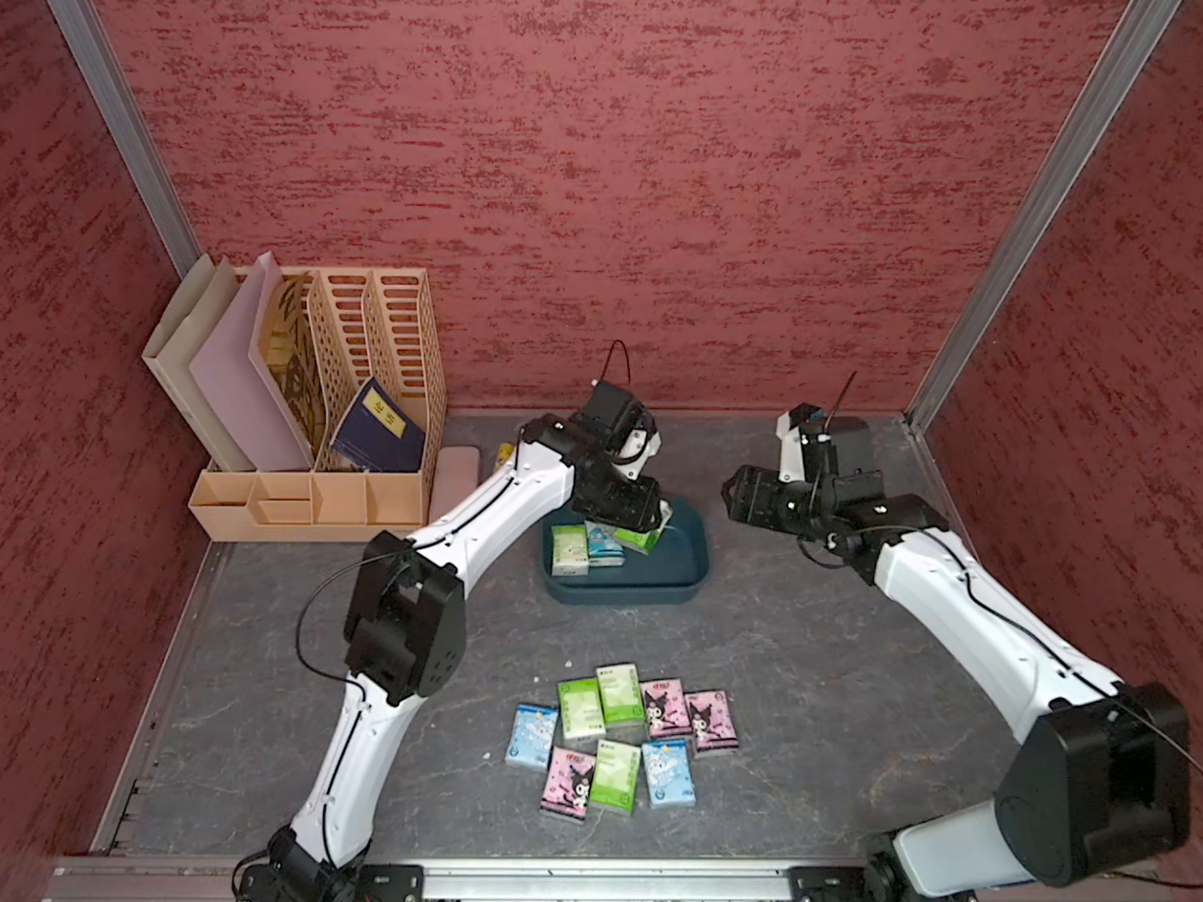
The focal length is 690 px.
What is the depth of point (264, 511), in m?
1.042
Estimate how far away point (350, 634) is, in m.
0.607
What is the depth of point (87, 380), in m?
0.820
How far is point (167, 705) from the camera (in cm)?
93.4
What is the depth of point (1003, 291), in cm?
104.6
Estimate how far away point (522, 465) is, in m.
0.666
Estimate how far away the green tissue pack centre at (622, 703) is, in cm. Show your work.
True size ≈ 9.7 cm
Edge pixels: (616, 664), (628, 742)
Size in pixels = √((628 − 616)² + (742 − 664)²) = 79 px
Depth = focal length × true size ÷ size in pixels = 690 × 9.7 ÷ 79 = 84.7 cm
